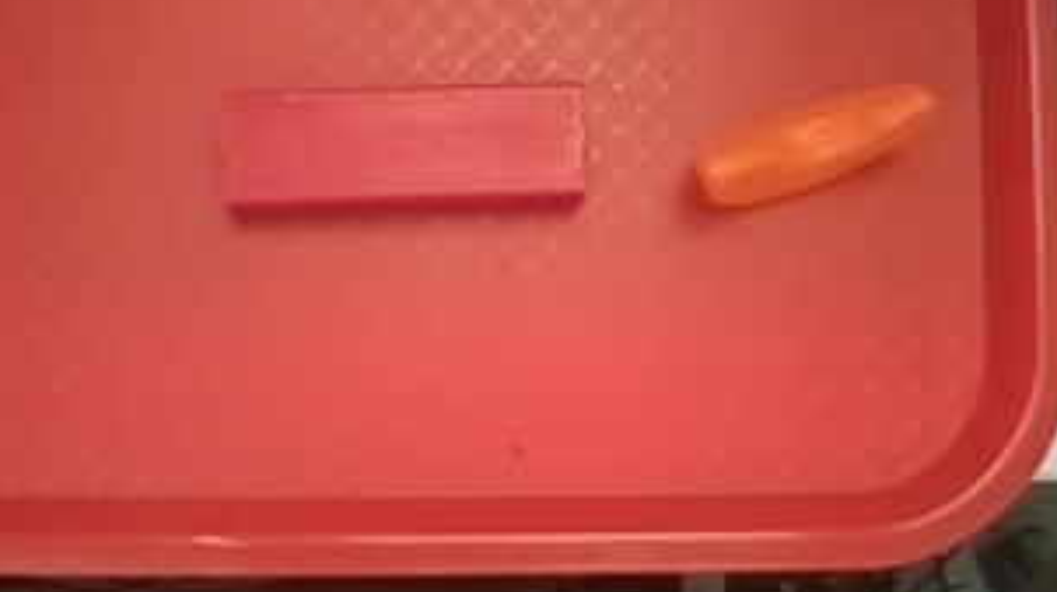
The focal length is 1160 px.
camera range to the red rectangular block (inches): 11.3
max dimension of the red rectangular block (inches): 3.5
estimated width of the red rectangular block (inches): 1.2
